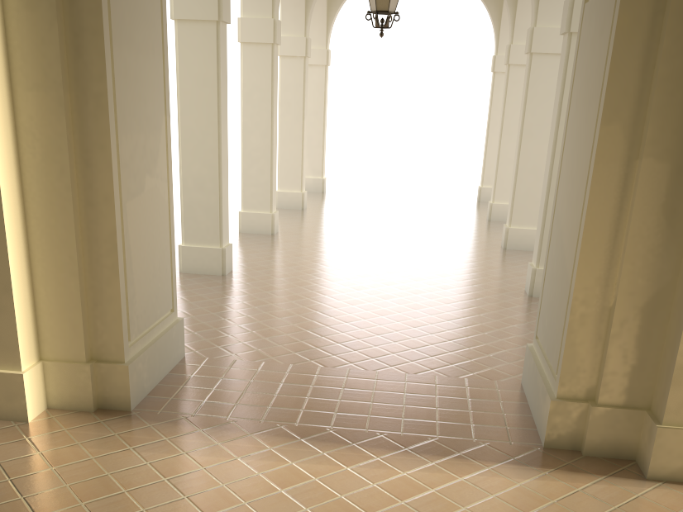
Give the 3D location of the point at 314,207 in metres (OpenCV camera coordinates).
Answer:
(-0.70, -1.22, 19.23)

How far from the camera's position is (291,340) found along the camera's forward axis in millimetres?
8252

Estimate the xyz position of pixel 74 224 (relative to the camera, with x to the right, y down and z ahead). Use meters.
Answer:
(-2.10, -0.24, 5.81)

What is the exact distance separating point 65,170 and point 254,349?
9.73 feet

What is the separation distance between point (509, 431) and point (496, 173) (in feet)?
41.9

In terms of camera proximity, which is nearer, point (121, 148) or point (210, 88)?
point (121, 148)

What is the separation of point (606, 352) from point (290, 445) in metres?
2.56

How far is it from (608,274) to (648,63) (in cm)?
147

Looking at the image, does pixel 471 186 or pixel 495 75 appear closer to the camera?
pixel 495 75

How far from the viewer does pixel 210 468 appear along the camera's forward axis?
5.17m

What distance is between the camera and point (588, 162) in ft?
18.3

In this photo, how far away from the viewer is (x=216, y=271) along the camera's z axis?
11.3m

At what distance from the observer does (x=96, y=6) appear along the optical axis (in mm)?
5563

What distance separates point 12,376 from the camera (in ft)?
18.8

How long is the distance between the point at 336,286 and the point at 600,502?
6.42 meters

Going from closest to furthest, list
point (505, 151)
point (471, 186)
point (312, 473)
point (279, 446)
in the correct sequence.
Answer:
point (312, 473) → point (279, 446) → point (505, 151) → point (471, 186)

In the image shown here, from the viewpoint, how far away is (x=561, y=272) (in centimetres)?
611

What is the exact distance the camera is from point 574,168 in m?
6.06

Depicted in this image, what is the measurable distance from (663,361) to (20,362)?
5031 mm

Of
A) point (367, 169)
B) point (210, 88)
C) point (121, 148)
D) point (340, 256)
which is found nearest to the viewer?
point (121, 148)

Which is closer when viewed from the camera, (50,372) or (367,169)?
(50,372)

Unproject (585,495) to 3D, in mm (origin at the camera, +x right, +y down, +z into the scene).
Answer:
(1763, 1711, 5030)

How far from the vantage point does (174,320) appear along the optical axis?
7.35 metres
